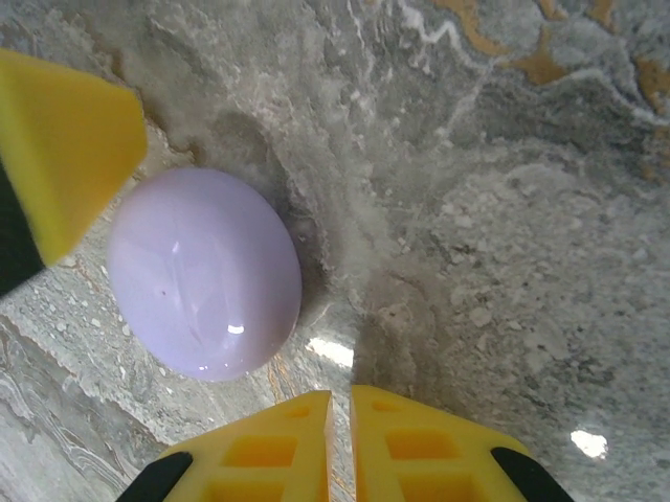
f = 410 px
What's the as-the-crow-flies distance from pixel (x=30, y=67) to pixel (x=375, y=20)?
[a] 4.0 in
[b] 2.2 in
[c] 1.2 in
[b]

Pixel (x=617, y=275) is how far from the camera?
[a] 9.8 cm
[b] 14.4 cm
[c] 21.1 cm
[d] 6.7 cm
[d]

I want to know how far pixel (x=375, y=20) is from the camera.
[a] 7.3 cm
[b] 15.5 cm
[a]

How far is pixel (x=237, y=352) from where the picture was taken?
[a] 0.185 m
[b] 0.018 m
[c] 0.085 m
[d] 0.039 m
[c]

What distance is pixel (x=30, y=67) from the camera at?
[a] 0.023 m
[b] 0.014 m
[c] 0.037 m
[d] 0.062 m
[d]

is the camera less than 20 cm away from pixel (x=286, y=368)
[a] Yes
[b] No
[a]

